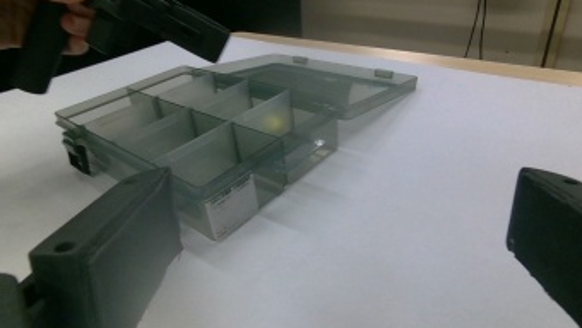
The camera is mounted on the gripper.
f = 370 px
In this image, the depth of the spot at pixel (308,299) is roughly 18 cm.
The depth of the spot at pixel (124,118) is 31 cm.
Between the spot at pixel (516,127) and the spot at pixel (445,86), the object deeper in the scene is the spot at pixel (445,86).
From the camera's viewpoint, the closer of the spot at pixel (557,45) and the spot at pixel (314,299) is the spot at pixel (314,299).
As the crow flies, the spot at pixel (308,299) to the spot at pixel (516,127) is 23 cm.
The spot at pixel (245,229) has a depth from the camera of 23 cm.
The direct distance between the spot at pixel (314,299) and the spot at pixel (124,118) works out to 22 cm.
